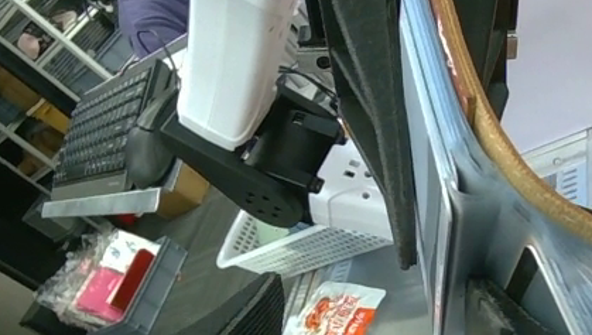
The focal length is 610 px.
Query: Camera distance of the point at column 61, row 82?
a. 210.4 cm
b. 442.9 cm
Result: b. 442.9 cm
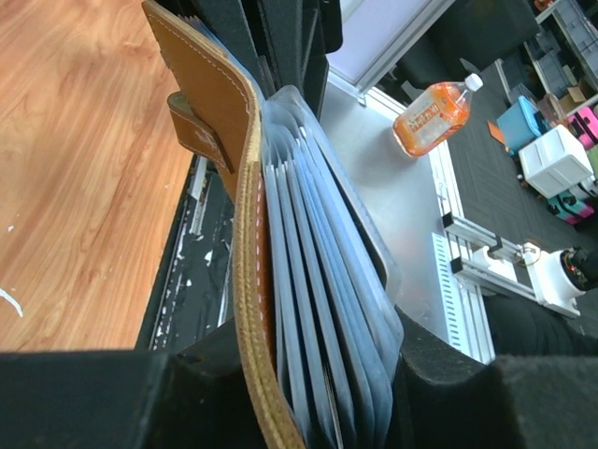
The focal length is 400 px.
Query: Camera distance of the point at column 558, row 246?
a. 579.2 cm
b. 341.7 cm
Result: b. 341.7 cm
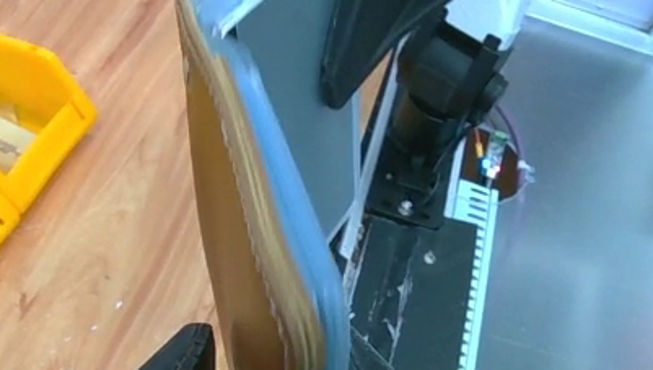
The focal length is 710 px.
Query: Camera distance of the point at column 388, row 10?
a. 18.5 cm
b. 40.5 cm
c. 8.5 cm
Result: a. 18.5 cm
